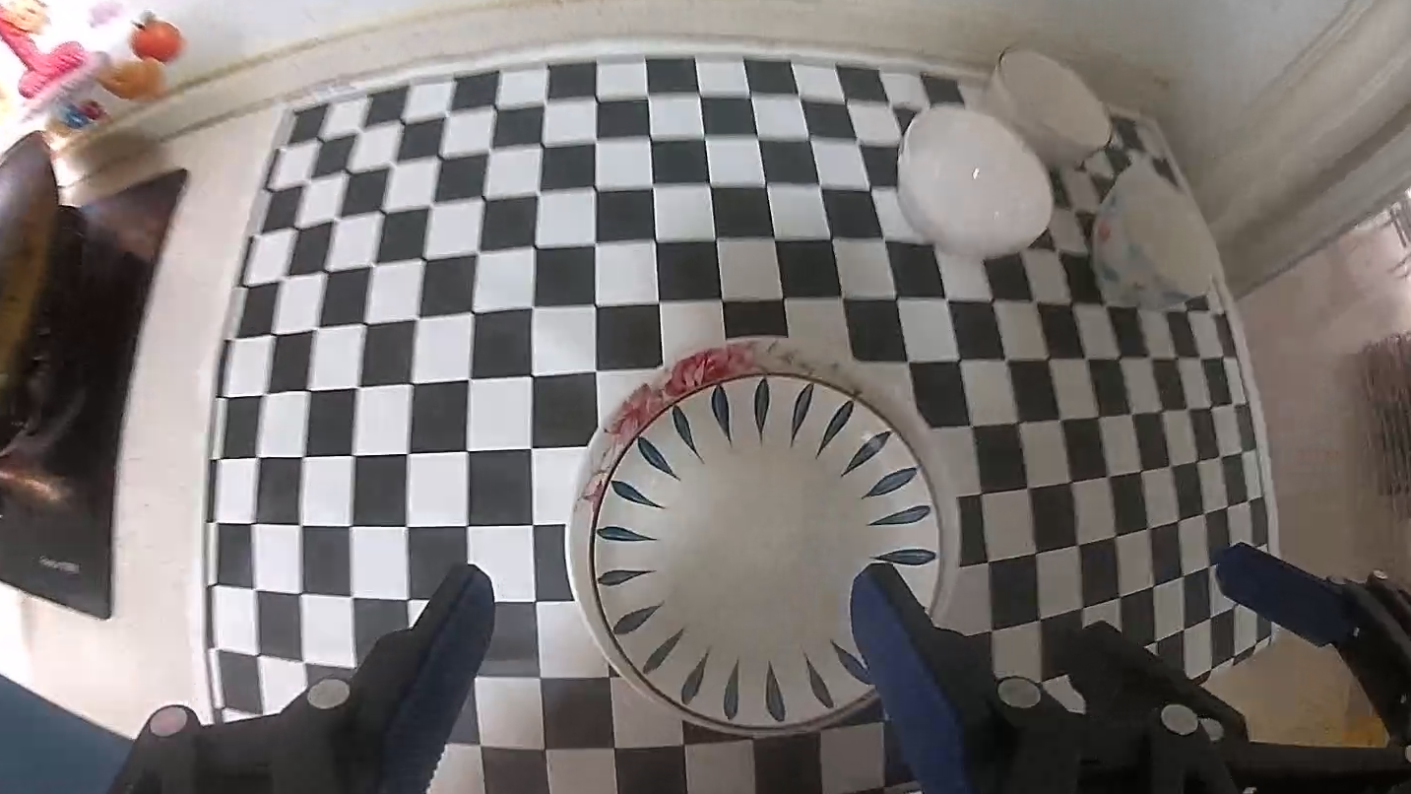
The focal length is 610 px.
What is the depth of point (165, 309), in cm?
37.6
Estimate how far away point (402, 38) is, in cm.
40.7
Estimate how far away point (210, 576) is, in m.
0.325
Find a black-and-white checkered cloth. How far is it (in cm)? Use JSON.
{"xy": [476, 256], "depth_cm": 38.8}
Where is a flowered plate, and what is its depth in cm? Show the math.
Pixel: (749, 484)
Edges: (645, 692), (858, 390)
Apparent span = √((858 - 645)² + (692 - 390)²) = 370 px
Physical span ≈ 19.9 cm
Depth = focal length · physical span / apparent span = 610 · 19.9 / 370 = 32.8 cm
